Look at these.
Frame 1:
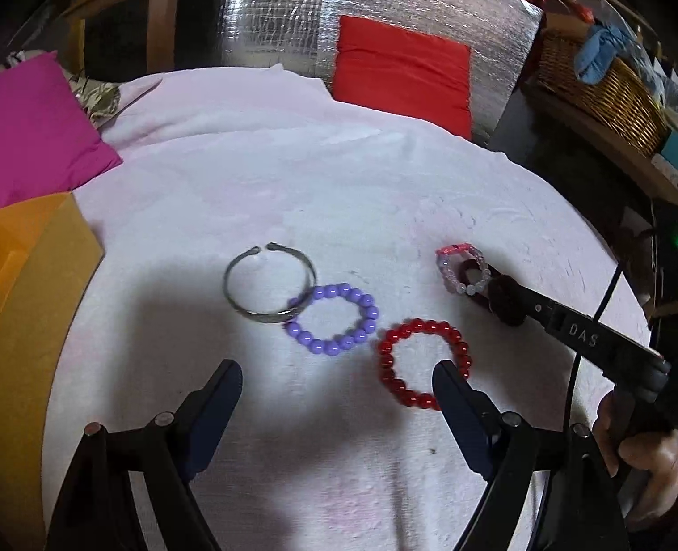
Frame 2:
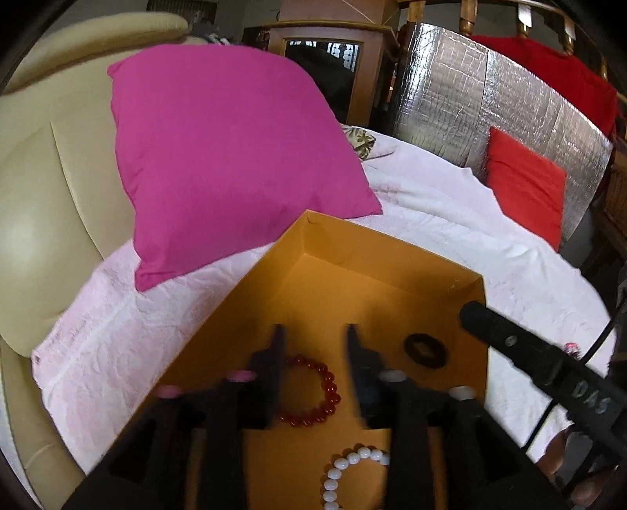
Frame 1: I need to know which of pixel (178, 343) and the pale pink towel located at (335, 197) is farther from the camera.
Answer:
The pale pink towel located at (335, 197).
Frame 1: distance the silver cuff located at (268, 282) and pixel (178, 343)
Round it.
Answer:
0.07 metres.
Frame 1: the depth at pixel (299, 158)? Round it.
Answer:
0.30 metres.
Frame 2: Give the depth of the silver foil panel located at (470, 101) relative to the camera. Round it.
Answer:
0.60 metres.
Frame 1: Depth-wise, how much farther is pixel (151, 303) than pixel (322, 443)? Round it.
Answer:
0.03 metres.
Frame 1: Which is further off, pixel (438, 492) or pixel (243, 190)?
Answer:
Pixel (243, 190).
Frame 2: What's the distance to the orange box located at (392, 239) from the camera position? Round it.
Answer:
0.23 metres.
